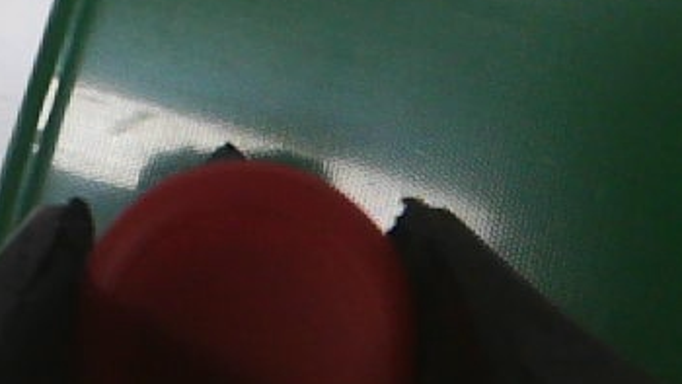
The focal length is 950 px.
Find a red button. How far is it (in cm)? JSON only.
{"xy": [246, 328], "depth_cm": 10.5}
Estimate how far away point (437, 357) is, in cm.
10.7
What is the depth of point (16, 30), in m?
0.27
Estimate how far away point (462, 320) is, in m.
0.10
